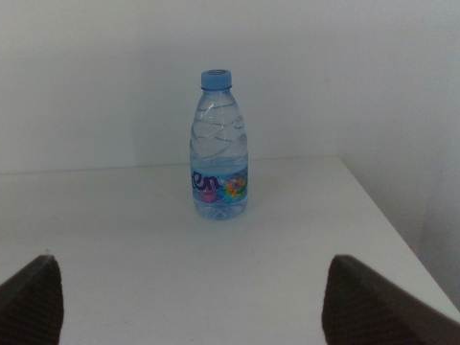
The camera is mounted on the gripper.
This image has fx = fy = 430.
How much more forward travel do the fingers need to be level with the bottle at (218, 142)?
34.5 centimeters

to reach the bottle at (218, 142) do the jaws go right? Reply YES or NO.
YES

